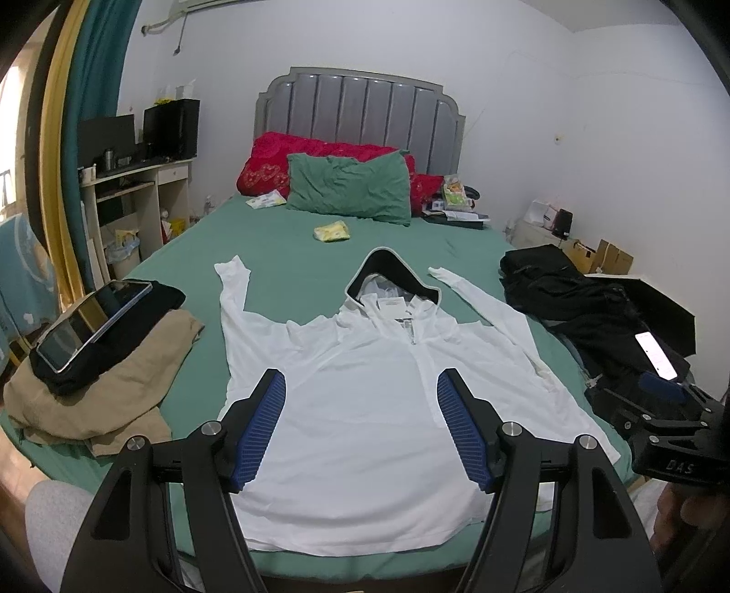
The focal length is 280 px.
Give an estimate of the distance between the point at (271, 476) and the point at (388, 103). Measure in feet. 6.5 ft
Give the depth of the point at (498, 146) relative to the camera. Measure in feet. 5.7 ft
Which lies at the greater depth: the point at (234, 413) or the point at (388, 103)? the point at (388, 103)
The point at (341, 182) vs the point at (271, 476), which is nearer the lens? the point at (271, 476)
Camera distance of the point at (338, 460), in feet? 0.9 ft
Compute the depth of the point at (505, 161) in camera coordinates. Measure in feet. 5.9 ft
Please give distance of the point at (505, 161) from the point at (341, 182). Measure in feet. 4.8 ft
